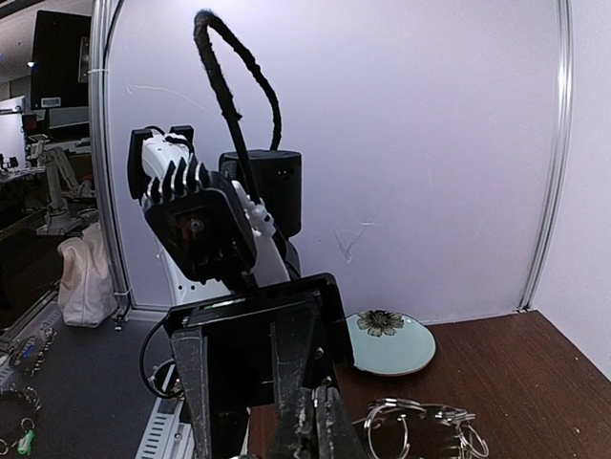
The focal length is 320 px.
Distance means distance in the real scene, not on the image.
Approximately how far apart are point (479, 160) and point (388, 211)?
0.774 feet

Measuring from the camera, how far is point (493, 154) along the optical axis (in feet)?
2.035

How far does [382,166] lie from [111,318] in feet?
2.199

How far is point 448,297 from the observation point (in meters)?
0.726

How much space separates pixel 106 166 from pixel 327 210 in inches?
18.16

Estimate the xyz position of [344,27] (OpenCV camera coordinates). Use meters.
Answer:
(0.063, -0.368, 0.519)

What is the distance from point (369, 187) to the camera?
2.069 feet

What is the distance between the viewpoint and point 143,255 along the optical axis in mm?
635

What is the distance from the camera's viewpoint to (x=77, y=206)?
1.046 m

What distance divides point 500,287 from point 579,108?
49.2 cm

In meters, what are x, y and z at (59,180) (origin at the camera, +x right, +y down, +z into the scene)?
(-0.960, -0.179, 0.980)

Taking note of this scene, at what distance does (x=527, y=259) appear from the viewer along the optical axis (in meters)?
0.713

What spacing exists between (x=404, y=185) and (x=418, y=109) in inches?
6.17

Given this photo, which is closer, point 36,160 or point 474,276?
point 474,276

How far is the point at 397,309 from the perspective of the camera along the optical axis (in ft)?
2.376

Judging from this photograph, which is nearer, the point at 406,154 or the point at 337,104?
the point at 337,104

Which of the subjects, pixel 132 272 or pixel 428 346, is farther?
pixel 132 272

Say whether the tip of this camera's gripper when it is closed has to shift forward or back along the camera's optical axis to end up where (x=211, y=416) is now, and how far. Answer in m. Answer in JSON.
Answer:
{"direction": "forward", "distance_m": 0.020}

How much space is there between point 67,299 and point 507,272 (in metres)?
1.035

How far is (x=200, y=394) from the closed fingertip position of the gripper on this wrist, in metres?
0.056

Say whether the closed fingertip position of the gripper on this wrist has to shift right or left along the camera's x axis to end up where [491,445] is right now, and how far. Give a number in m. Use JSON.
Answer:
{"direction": "right", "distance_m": 0.267}

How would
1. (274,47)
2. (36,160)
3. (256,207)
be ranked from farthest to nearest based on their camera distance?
(36,160) > (274,47) > (256,207)

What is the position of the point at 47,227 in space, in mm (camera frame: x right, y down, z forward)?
(-1011, 1, 964)

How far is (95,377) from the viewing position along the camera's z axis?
0.447 metres

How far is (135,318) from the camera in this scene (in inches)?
24.66

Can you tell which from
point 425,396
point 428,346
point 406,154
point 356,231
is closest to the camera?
point 425,396

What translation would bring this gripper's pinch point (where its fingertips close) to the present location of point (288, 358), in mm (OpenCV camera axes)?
(-10, -1, 34)
